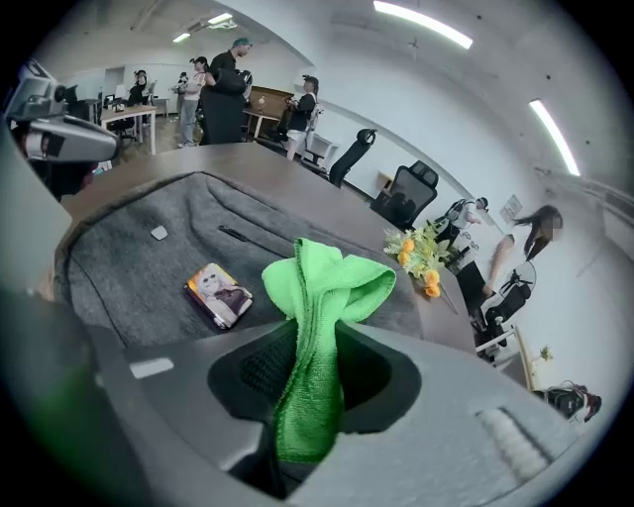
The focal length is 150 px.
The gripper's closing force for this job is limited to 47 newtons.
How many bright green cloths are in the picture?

Just one

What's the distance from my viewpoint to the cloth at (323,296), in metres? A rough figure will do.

The distance from the camera to the cloth at (323,296) is 0.1 m.

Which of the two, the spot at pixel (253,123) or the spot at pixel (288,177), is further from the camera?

Out of the spot at pixel (253,123) and the spot at pixel (288,177), the one further from the camera is the spot at pixel (253,123).

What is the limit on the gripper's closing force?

47 newtons

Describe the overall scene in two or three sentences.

A gripper is over a brown table in a bright office-like room, with a green cloth at its jaws and a dark grey fabric item lying below. A small packet with a picture on it, a small white object and some yellow-orange flowers are also on the table. Several people, desks and black chairs are in the background.

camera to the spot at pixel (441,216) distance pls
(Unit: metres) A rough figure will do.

From the viewpoint of this photo, the spot at pixel (441,216) is 2.6 m away.

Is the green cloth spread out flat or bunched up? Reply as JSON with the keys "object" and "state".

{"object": "green cloth", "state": "bunched up"}

